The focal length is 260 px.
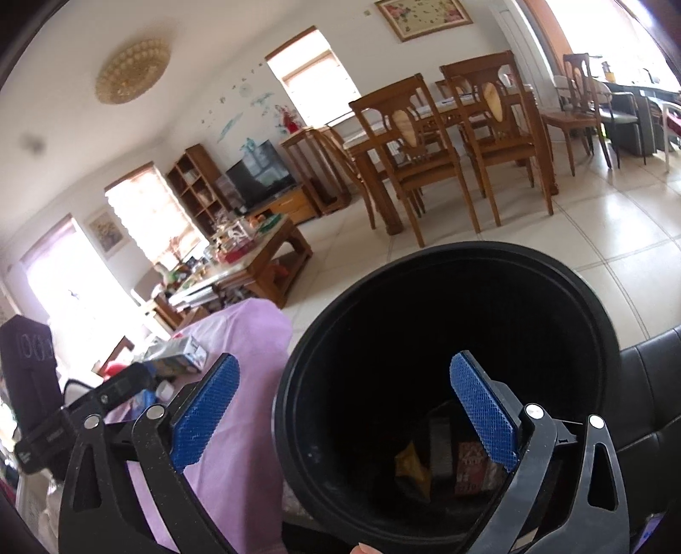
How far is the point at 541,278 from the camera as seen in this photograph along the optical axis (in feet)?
0.649

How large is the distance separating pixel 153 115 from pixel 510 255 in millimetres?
4657

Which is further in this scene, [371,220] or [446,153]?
[371,220]

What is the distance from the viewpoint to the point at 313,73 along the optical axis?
2.616 meters

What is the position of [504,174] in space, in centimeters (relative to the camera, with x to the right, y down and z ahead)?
(145.1, -98.8, 187.4)

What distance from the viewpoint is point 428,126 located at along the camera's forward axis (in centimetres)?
129.7

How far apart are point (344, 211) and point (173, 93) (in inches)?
125.84

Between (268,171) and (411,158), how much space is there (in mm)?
2555

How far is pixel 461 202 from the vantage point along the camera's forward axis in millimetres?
1888

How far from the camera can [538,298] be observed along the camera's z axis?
0.209 metres

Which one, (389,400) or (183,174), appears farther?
(183,174)

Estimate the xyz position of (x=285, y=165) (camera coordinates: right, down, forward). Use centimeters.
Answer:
(-75.2, -162.9, 326.4)

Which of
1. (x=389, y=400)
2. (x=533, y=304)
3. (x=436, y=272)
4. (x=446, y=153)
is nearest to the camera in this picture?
(x=533, y=304)

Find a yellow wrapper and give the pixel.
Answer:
(411,467)

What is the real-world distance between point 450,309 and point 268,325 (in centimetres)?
26.7

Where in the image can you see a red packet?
(470,465)

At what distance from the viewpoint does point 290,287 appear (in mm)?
2215

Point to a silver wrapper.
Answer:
(441, 448)

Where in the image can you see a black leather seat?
[651,392]

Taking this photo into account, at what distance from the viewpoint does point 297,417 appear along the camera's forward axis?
0.204m

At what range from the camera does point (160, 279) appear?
3.223 m
